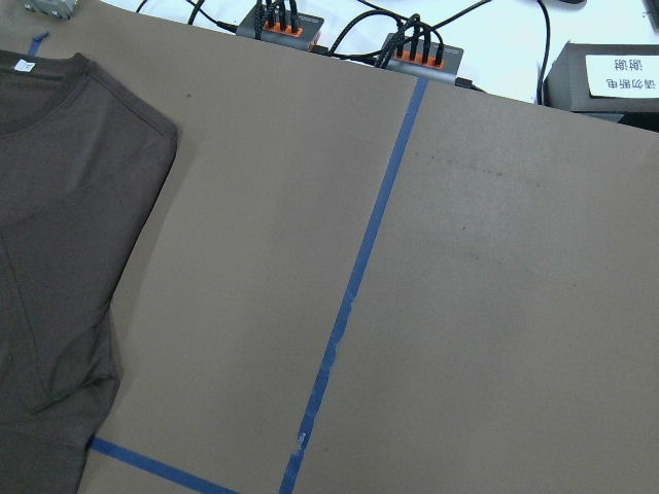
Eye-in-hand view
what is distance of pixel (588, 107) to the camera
Roughly 47.4 centimetres

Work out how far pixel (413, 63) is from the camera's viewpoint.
Roughly 54.7 centimetres

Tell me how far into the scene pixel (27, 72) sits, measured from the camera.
Roughly 49.3 centimetres

